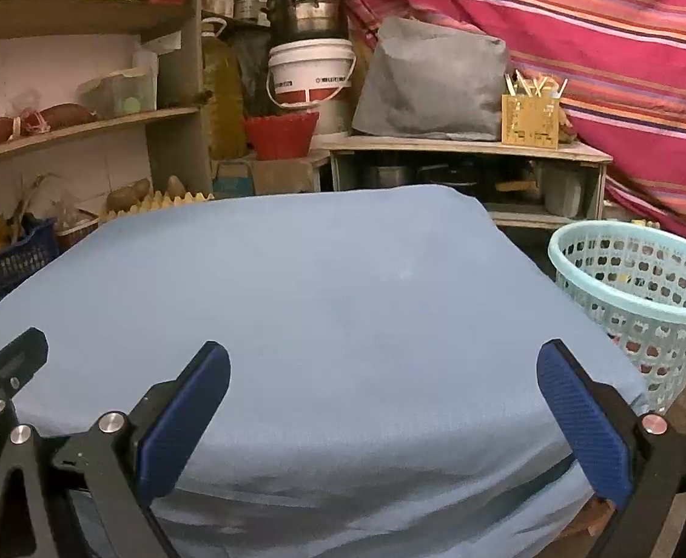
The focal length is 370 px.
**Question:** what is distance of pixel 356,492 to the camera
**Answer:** About 205 mm.

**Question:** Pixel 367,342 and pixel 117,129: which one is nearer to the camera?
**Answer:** That's pixel 367,342.

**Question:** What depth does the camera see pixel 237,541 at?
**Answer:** That's 224 mm.

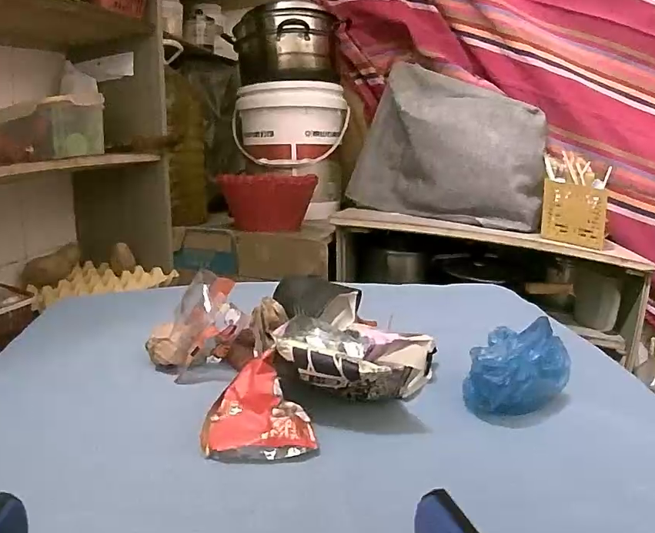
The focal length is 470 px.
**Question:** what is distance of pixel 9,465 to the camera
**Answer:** About 255 mm.

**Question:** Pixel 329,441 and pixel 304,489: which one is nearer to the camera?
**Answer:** That's pixel 304,489.

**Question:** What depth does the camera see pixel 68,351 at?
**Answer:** That's 457 mm.

